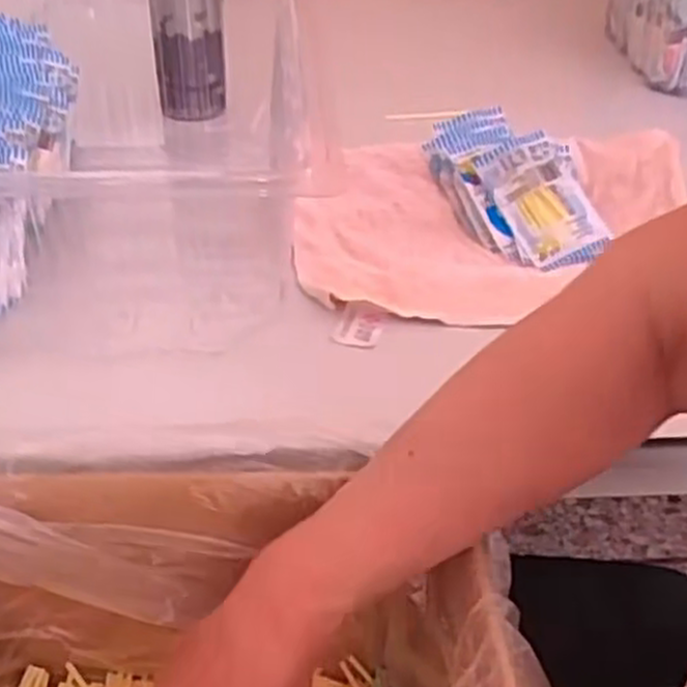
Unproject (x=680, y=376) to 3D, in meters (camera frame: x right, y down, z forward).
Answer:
(0.136, 0.014, 0.332)

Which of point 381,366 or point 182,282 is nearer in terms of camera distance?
point 381,366

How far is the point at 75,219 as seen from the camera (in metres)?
0.660

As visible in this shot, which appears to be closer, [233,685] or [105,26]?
[233,685]

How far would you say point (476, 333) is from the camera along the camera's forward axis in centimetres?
54.3

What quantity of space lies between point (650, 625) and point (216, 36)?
2.169 feet

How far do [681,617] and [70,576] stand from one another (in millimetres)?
345

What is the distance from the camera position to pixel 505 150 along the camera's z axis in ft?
2.128

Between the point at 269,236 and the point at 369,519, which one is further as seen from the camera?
the point at 269,236

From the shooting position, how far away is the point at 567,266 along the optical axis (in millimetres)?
614

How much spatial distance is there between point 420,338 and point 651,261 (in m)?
0.224

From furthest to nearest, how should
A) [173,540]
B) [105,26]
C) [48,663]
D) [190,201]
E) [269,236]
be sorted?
[105,26]
[190,201]
[269,236]
[48,663]
[173,540]

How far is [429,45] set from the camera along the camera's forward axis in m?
1.329

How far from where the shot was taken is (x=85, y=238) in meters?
0.646

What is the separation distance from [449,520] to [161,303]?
0.295 m

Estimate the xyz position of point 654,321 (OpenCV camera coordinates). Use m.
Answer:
(0.121, -0.007, 0.323)

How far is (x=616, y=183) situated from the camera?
679 millimetres

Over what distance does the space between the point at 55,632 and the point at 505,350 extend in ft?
0.975

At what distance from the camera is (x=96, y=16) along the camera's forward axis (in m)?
0.789

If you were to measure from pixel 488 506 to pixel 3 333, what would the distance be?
0.355 m

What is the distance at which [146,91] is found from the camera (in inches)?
32.74

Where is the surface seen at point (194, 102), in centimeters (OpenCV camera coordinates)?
(-15.2, -24.2, 85.6)

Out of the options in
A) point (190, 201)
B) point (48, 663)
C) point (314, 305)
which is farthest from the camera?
point (190, 201)
